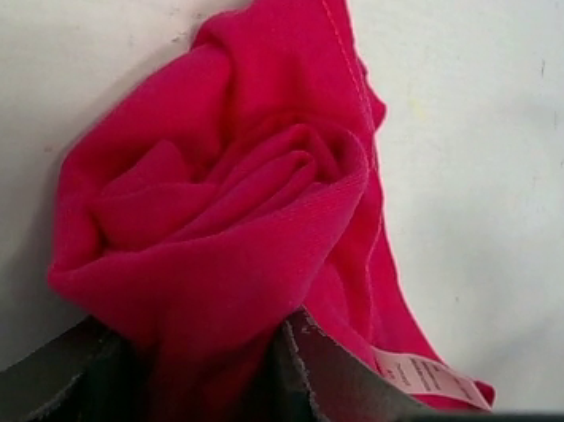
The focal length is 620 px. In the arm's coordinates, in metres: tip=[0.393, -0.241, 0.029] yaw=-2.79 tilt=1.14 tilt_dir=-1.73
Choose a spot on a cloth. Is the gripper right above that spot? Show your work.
Cloth: at (218, 205)
Spot straight below the gripper: (166, 286)
Offset right in the image ≈ -0.009 m (measured in the arm's xy plane; from this camera angle, the point appears right of the landing spot)
Offset up in the image ≈ 0.020 m
Image right, in the arm's axes = (cos(yaw), sin(yaw)) = (cos(-2.79), sin(-2.79)) = (-0.939, -0.344)
Image up, in the arm's axes = (-sin(yaw), cos(yaw)) = (0.344, -0.939)
Move = offset right * image right + offset up * image up = -0.009 * (-0.939, -0.344) + 0.020 * (0.344, -0.939) = (0.015, -0.016) m
New position = tip + move = (0.393, -0.241) + (0.015, -0.016) = (0.408, -0.257) m
Length of the move = sqrt(0.015^2 + (-0.016)^2) = 0.022 m
Lined up (within 0.02 m)? 0.022 >= 0.02, so no
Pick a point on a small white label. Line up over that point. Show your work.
Small white label: at (417, 375)
Spot straight below the gripper: (166, 286)
Offset right in the image ≈ 0.093 m
Offset up in the image ≈ -0.034 m
Image right, in the arm's axes = (cos(yaw), sin(yaw)) = (cos(-2.79), sin(-2.79)) = (-0.939, -0.344)
Image up, in the arm's axes = (-sin(yaw), cos(yaw)) = (0.344, -0.939)
Move = offset right * image right + offset up * image up = 0.093 * (-0.939, -0.344) + (-0.034) * (0.344, -0.939) = (-0.099, 0.000) m
New position = tip + move = (0.393, -0.241) + (-0.099, 0.000) = (0.294, -0.241) m
Length of the move = sqrt((-0.099)^2 + 0.000^2) = 0.099 m
Lined up already (within 0.02 m)? 0.099 >= 0.02, so no
